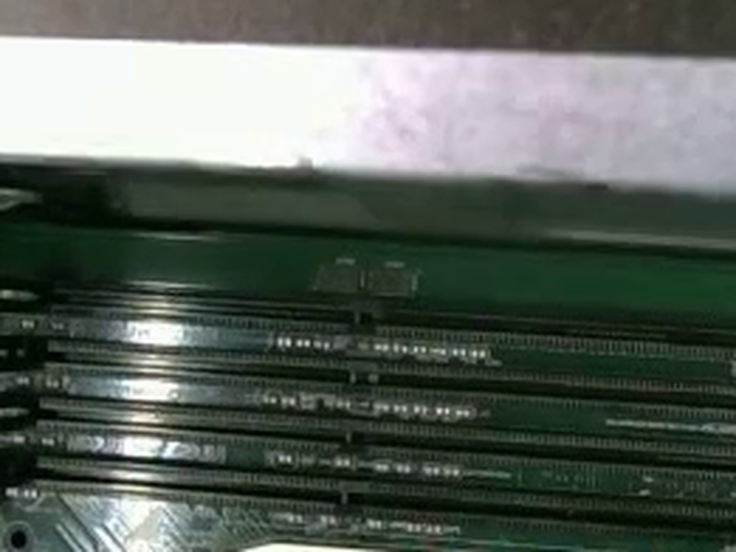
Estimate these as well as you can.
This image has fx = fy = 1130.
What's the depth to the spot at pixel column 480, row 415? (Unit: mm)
191 millimeters
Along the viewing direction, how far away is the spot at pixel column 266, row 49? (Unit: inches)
1.8 inches
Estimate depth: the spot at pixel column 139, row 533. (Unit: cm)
20.2 centimeters
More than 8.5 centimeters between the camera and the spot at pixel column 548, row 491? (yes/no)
yes
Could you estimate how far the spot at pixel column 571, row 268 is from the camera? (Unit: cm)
19.0 centimeters
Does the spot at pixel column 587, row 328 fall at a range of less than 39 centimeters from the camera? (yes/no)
yes
